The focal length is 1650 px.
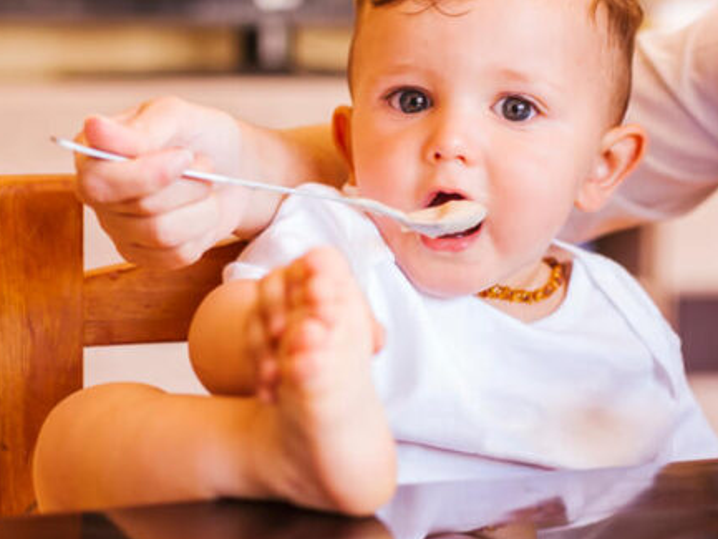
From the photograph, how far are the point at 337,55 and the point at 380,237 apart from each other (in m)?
2.07

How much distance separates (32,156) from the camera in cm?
254

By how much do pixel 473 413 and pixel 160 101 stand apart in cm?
25

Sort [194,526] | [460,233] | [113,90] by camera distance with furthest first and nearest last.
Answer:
[113,90]
[460,233]
[194,526]

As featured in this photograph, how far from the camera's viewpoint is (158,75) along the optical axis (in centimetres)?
271

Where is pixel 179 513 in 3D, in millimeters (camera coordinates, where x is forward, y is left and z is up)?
(713, 75, -103)

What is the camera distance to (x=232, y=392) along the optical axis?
33.7 inches

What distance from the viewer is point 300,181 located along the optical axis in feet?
3.47

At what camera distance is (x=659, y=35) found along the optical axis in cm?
136

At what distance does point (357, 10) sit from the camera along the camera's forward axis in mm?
1038

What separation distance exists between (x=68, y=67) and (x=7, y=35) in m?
0.11

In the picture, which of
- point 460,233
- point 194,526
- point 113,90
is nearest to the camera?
point 194,526

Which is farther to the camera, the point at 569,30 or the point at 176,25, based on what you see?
the point at 176,25

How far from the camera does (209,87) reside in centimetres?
261

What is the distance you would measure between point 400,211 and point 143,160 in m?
0.19

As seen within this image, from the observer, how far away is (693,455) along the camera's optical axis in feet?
3.48

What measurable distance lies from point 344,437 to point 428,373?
0.28 m

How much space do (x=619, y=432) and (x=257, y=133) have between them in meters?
0.29

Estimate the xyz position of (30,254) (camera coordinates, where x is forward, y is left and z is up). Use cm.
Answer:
(93, 18, 1)

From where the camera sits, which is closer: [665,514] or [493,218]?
[665,514]

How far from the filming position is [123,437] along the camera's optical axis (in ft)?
2.57

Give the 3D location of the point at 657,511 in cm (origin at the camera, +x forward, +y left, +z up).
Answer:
(72, -13, -11)

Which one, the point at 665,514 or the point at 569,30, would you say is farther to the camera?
the point at 569,30
